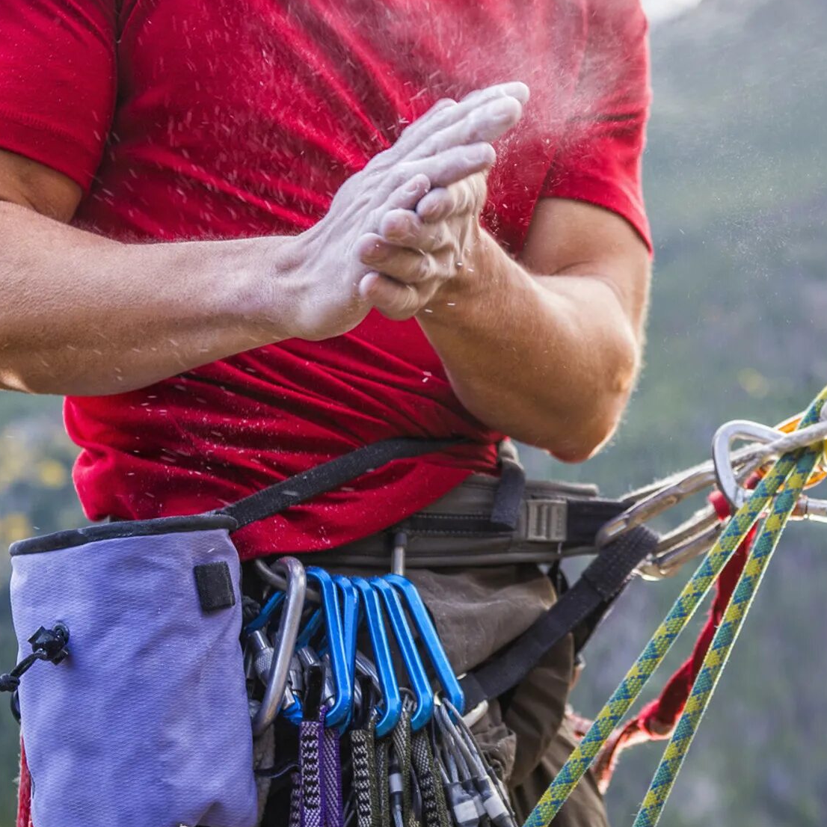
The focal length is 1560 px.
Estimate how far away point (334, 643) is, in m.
1.80
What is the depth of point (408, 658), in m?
1.86
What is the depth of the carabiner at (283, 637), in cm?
177.2
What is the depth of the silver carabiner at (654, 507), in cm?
219.3
